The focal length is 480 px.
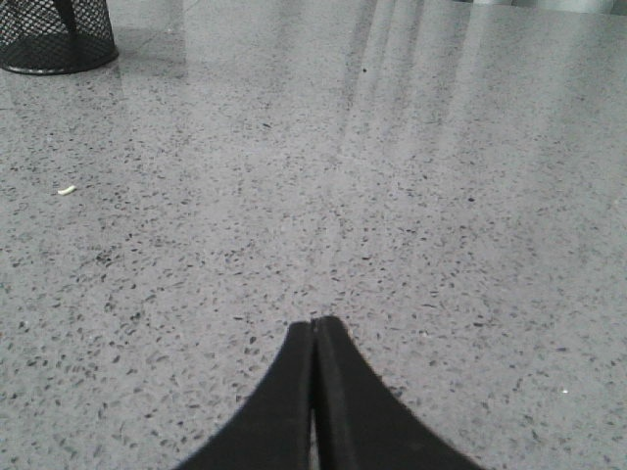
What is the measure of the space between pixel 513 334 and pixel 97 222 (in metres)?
0.171

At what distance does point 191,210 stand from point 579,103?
0.280 meters

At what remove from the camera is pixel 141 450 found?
0.131m

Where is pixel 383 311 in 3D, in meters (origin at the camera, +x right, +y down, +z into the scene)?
(0.024, 0.032, 0.174)

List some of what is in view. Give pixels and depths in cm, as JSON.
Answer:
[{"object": "small pale crumb", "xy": [66, 190], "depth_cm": 22.3}]

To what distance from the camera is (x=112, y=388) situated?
145 mm

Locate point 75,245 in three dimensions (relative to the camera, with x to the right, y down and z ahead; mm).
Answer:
(-96, 8, 193)

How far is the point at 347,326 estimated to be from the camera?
6.62 inches

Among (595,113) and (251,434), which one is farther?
(595,113)

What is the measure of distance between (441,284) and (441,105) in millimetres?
175

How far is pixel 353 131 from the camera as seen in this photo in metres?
0.285

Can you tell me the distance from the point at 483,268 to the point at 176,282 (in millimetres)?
121

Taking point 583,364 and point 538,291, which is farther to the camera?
point 538,291

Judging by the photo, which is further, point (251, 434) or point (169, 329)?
point (169, 329)

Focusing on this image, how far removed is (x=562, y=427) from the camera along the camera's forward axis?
14.3 centimetres

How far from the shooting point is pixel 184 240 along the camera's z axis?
20.0 centimetres

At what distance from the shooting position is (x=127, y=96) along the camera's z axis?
1.006ft

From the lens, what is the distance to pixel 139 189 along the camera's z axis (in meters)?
0.227
